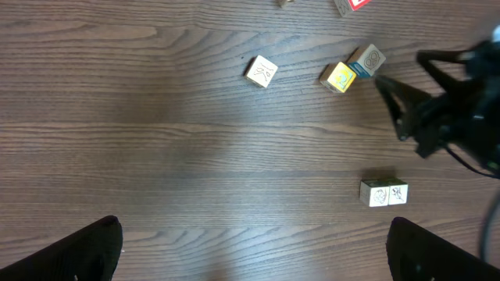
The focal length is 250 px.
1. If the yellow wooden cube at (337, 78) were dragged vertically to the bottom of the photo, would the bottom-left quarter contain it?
no
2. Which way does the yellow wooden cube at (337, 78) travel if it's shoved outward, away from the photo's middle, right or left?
right
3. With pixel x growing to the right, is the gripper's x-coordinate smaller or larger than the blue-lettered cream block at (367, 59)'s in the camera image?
smaller
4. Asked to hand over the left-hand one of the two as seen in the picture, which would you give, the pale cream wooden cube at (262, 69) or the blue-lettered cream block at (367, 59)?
the pale cream wooden cube
